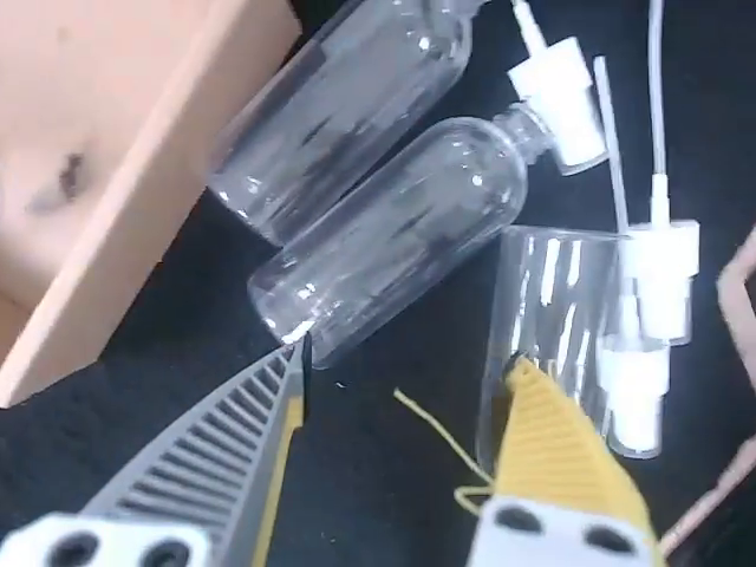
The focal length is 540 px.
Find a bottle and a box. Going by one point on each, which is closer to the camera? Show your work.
Bottle: pixel (447, 194), depth ≈ 17.7 cm
Box: pixel (126, 85), depth ≈ 21.0 cm
Depths: 17.7 < 21.0
Closer to the camera: bottle
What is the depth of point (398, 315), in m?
0.209
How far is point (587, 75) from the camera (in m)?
0.183
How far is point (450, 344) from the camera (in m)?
0.208
